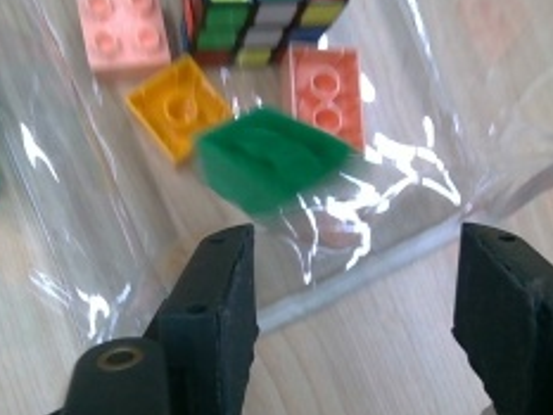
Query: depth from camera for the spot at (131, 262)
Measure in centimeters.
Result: Maybe 21.9 cm.
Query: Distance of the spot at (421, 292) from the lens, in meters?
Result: Maybe 0.242 m.
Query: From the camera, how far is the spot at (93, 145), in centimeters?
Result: Roughly 22.3 cm.
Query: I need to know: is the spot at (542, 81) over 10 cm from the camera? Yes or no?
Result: yes
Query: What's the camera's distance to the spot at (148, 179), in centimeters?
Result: It's 22.5 cm away.
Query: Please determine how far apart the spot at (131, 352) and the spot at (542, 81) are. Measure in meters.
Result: roughly 0.275 m
